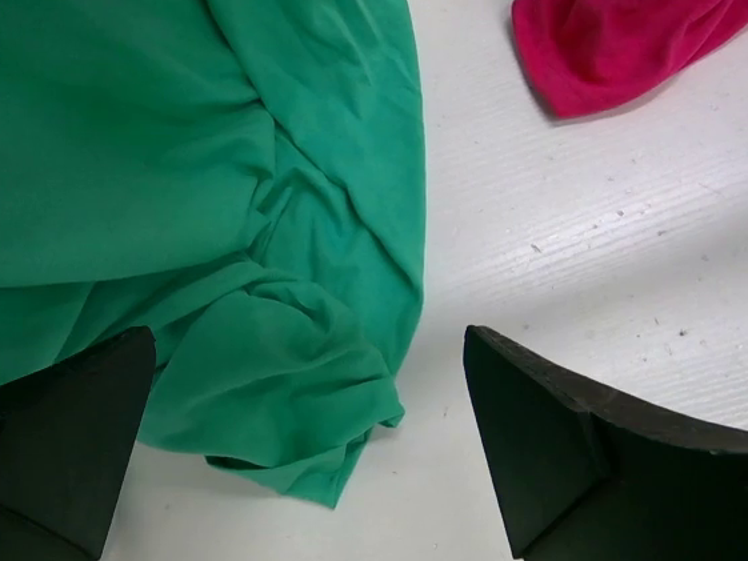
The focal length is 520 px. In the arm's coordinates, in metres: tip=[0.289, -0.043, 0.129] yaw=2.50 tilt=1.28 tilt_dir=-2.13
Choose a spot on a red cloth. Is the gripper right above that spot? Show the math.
Red cloth: pixel (610, 23)
Going straight down, the gripper lands at: (365, 389)
Gap right in the picture ≈ 0.134 m
Gap up in the picture ≈ 0.176 m
Picture right, in the arm's axes = (cos(yaw), sin(yaw)) = (cos(2.50), sin(2.50)) = (-0.801, 0.598)
Picture up, in the arm's axes = (-sin(yaw), cos(yaw)) = (-0.598, -0.801)
Move = gap right × picture right + gap up × picture up = 0.134 × (-0.801, 0.598) + 0.176 × (-0.598, -0.801) = (-0.213, -0.061) m
Target = tip + move = (0.289, -0.043) + (-0.213, -0.061) = (0.076, -0.104) m
Distance to move = √((-0.213)² + (-0.061)²) = 0.222 m
Lined up (within 0.02 m)? 0.222 ≥ 0.02, so no
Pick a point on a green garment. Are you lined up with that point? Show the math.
Green garment: pixel (168, 143)
Going straight down, the gripper lands at: (365, 389)
Gap right in the picture ≈ -0.082 m
Gap up in the picture ≈ 0.113 m
Picture right, in the arm's axes = (cos(yaw), sin(yaw)) = (cos(2.50), sin(2.50)) = (-0.801, 0.598)
Picture up, in the arm's axes = (-sin(yaw), cos(yaw)) = (-0.598, -0.801)
Move = gap right × picture right + gap up × picture up = -0.082 × (-0.801, 0.598) + 0.113 × (-0.598, -0.801) = (-0.002, -0.140) m
Target = tip + move = (0.289, -0.043) + (-0.002, -0.140) = (0.287, -0.183) m
Distance to move = √((-0.002)² + (-0.140)²) = 0.140 m
Lined up (within 0.02 m)? 0.140 ≥ 0.02, so no
